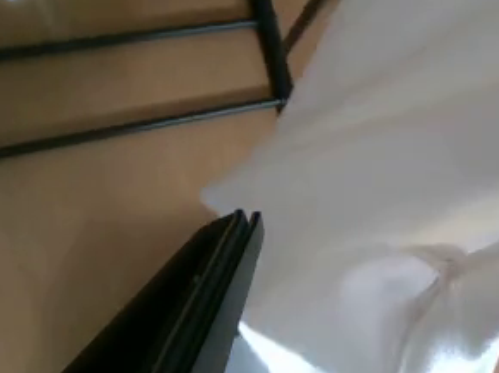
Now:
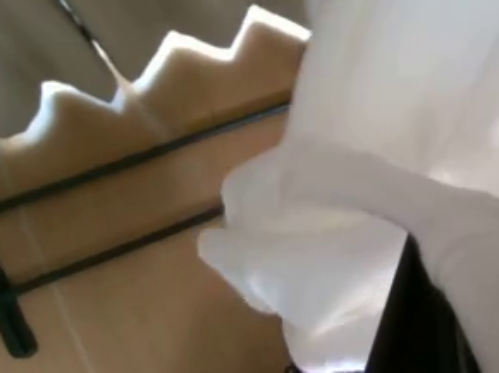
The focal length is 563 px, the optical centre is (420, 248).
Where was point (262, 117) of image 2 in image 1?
[191, 33]
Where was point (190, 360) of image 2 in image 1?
[64, 288]
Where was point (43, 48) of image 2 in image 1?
out of view
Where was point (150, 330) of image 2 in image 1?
[20, 250]
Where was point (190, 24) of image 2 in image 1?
out of view
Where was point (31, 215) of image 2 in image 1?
out of view
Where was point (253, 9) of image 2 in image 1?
out of view
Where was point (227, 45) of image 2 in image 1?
out of view
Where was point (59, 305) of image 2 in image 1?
out of view
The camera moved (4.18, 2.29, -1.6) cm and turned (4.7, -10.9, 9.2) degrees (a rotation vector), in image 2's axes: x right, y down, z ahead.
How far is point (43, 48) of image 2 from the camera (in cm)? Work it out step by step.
In image 1: out of view, so can't triangulate
Depth: about 92.6 cm
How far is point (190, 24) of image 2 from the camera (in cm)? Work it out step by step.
In image 1: out of view, so can't triangulate
Depth: about 107.6 cm
